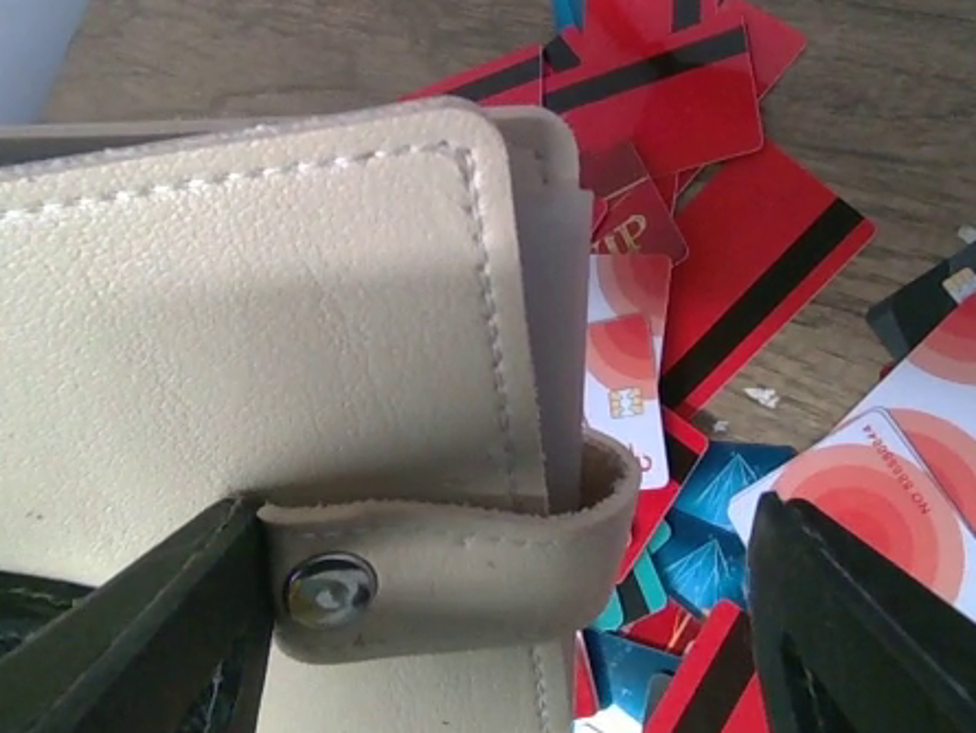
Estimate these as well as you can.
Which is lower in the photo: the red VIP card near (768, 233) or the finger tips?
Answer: The finger tips.
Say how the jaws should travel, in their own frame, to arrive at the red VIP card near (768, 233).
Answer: Right: 83 mm, down: 42 mm, forward: 181 mm.
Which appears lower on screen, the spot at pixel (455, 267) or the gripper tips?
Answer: The gripper tips.
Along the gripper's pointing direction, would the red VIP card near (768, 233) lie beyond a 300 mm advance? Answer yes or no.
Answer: No.
